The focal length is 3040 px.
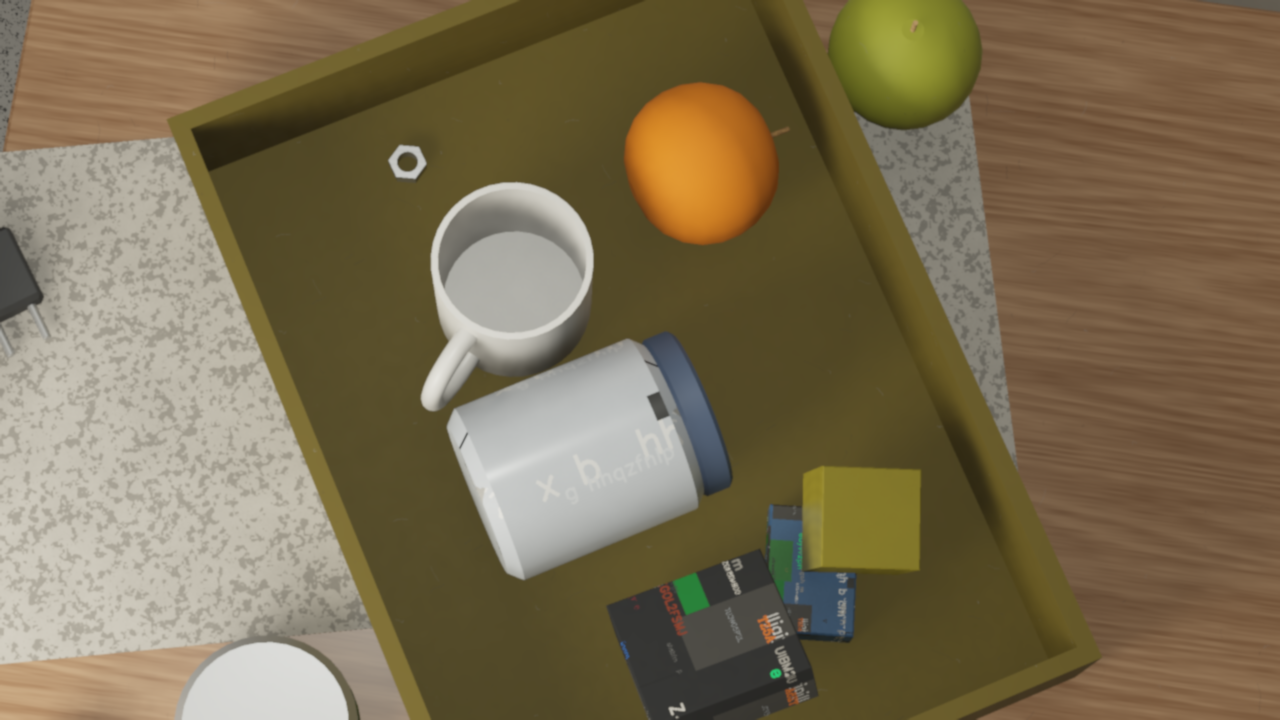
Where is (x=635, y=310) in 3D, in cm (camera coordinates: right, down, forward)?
(-0.2, -2.4, 148.5)

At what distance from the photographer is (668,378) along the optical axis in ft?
4.577

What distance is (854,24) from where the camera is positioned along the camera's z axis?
57.54 inches

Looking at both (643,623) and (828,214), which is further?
(828,214)

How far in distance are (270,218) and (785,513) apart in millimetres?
292

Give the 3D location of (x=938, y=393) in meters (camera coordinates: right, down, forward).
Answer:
(0.143, 0.016, 1.457)

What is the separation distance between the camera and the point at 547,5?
4.812ft

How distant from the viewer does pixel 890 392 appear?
1479 millimetres

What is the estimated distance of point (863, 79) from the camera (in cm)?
145.9

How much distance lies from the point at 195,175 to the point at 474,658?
0.863 feet

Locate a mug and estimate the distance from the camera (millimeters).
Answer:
[508,286], 1482 millimeters

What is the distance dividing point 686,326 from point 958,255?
140 millimetres

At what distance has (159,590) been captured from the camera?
145.1cm

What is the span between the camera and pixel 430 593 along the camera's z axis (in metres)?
1.451

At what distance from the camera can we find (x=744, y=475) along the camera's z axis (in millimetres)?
1468

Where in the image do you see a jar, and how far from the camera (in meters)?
[590,453], 1.381 meters

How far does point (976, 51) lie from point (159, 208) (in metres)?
0.406
